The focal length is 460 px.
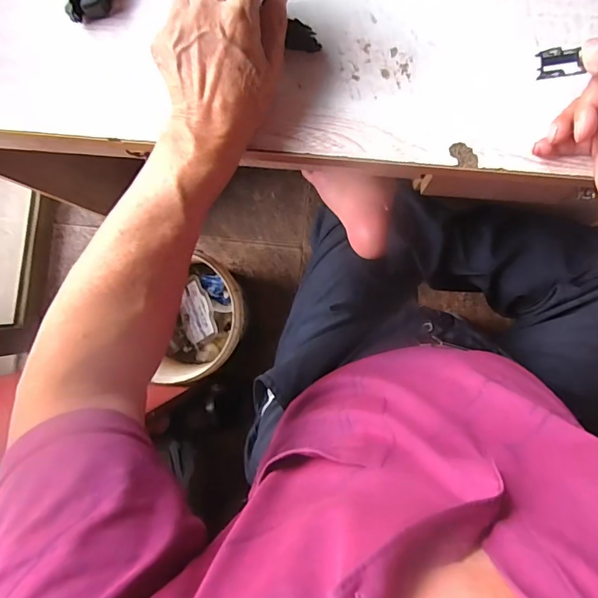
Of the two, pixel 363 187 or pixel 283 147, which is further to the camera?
pixel 363 187

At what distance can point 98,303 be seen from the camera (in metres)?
0.333

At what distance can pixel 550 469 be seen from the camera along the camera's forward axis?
262 mm

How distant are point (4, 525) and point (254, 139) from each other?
0.305 meters

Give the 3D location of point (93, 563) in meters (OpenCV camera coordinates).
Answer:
(-0.098, 0.128, 0.241)

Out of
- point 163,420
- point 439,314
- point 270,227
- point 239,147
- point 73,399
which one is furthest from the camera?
point 270,227

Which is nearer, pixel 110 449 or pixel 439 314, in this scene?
pixel 110 449

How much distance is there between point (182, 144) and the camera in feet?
1.147

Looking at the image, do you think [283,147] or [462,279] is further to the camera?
[462,279]

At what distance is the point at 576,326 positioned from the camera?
53.0 centimetres

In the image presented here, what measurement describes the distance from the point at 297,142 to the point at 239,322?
57.5cm

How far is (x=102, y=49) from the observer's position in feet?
1.325

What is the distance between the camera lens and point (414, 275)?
611 millimetres

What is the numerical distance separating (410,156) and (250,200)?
82.4cm

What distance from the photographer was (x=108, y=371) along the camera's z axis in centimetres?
33.2

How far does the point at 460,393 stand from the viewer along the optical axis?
1.171ft

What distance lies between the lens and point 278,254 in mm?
1156

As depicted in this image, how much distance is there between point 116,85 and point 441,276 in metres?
0.401

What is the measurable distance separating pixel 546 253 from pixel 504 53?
0.863 feet

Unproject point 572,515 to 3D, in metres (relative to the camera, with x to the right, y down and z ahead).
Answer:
(0.140, 0.109, 0.226)

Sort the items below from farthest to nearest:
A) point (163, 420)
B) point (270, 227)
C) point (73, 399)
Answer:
1. point (270, 227)
2. point (163, 420)
3. point (73, 399)

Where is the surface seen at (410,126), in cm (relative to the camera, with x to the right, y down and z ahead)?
(9.7, -14.9, 38.2)

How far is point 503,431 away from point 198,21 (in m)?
0.353
